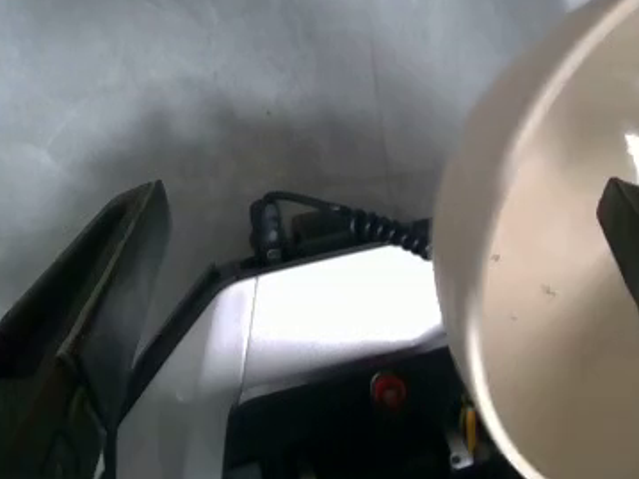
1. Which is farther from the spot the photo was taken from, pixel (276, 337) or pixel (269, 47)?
Pixel (269, 47)
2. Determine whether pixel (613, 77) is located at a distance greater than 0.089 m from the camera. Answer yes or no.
Yes
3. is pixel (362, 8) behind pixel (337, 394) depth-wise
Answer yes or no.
Yes
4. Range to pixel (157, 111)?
Approximately 0.633 m
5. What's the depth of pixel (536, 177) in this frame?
Approximately 0.186 m
